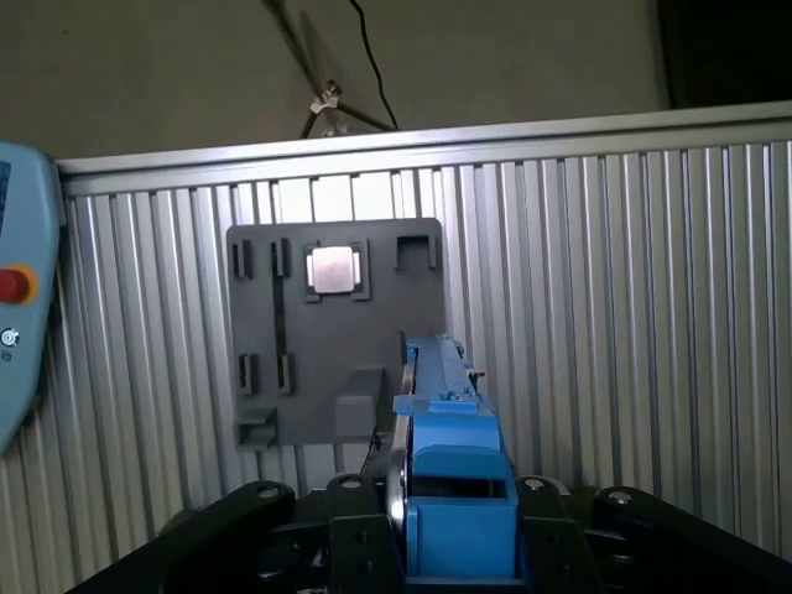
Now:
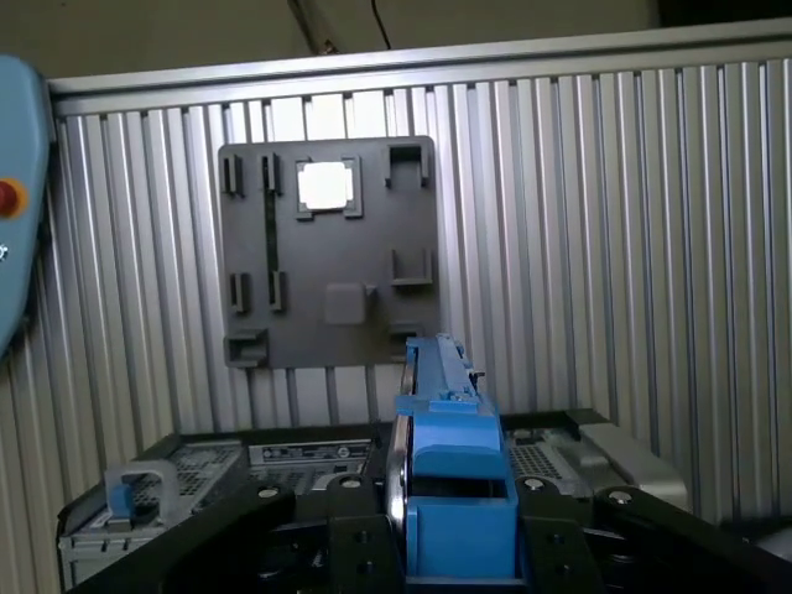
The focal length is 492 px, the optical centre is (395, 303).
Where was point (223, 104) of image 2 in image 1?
[231, 185]
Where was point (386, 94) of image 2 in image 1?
[393, 175]
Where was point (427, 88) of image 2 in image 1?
[434, 169]
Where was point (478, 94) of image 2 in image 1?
[484, 175]
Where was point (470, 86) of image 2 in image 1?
[477, 167]
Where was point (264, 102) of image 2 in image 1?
[271, 182]
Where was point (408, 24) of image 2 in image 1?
[411, 52]
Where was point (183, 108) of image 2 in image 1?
[191, 188]
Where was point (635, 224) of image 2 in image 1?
[640, 304]
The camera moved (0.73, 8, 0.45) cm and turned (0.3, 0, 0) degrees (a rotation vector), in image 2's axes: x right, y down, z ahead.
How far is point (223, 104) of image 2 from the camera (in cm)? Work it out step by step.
Same point in image 1: (231, 185)
Lens distortion: small
Corrected for the turn = (231, 185) rotated by (-0.3, 0, 0) degrees = (231, 188)
Parallax in y = 188 - 104 = 84 px
Pixels from centre = 188 - 303 = -115 px
Depth = (focal length × move down - pixels from centre × move ahead) / parallax = (492 × 8 - (-115) × 0.45) / 84 = (3936 - (-51.75)) / 84 = 3987.75 / 84 = 47.5 cm
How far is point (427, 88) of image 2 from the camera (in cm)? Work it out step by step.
Same point in image 1: (434, 169)
Lens distortion: small
Corrected for the turn = (434, 169) rotated by (-0.3, 0, 0) degrees = (434, 172)
Parallax in y = 172 - 88 = 84 px
Pixels from centre = 172 - 303 = -131 px
Depth = (focal length × move down - pixels from centre × move ahead) / parallax = (492 × 8 - (-131) × 0.45) / 84 = (3936 - (-58.95)) / 84 = 3994.95 / 84 = 47.6 cm
